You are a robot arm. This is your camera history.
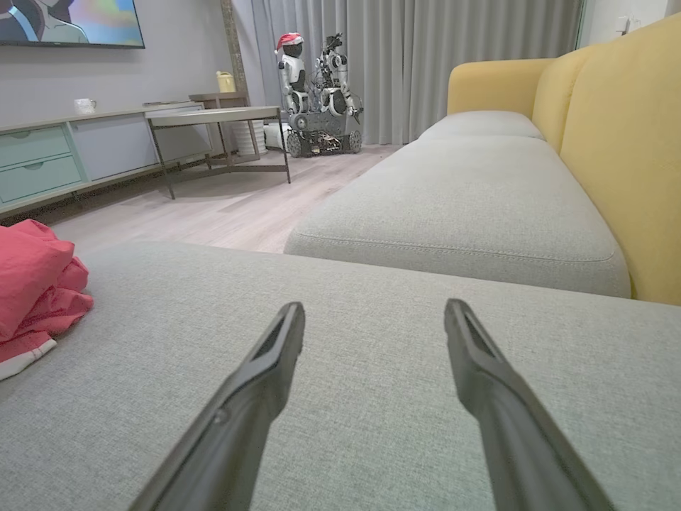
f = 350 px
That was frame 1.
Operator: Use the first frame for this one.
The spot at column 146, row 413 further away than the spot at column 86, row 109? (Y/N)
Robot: N.
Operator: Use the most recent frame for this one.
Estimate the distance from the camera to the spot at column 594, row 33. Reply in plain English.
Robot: 224 centimeters from the camera.
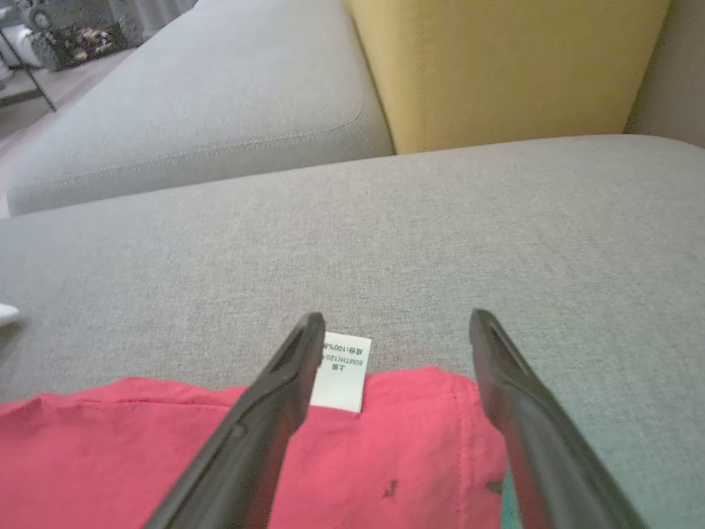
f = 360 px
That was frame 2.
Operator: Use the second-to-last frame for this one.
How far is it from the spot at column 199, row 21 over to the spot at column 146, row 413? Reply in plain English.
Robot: roughly 368 centimeters
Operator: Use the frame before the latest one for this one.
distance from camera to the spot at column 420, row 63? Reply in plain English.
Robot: Roughly 333 centimeters.
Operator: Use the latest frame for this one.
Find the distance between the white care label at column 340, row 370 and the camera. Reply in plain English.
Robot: I'd say 17 centimeters.
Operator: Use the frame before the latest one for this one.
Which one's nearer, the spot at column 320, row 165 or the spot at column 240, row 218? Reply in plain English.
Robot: The closer one is the spot at column 240, row 218.
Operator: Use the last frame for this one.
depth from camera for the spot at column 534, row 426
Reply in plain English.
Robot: It's 7 centimeters away.
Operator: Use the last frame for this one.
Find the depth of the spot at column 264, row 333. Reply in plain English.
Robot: About 20 centimeters.
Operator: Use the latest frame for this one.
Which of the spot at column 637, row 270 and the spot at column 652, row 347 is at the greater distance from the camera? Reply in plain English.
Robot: The spot at column 637, row 270 lies farther out.
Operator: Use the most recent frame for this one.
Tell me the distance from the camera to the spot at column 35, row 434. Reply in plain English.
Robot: Roughly 17 centimeters from the viewpoint.
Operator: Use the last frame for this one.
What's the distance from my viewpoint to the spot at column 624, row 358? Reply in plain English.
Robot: That's 16 centimeters.
